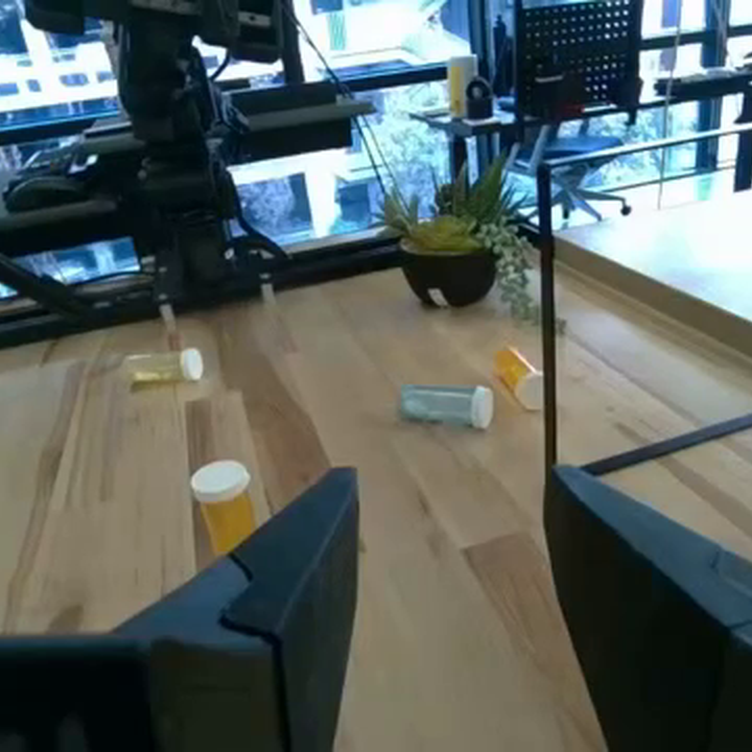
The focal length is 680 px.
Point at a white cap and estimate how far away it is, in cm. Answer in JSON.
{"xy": [220, 481], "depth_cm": 32.0}
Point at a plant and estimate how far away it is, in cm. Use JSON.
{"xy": [471, 226], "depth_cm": 62.3}
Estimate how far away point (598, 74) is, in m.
2.403
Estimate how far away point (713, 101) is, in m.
2.747
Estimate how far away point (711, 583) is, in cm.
6.7
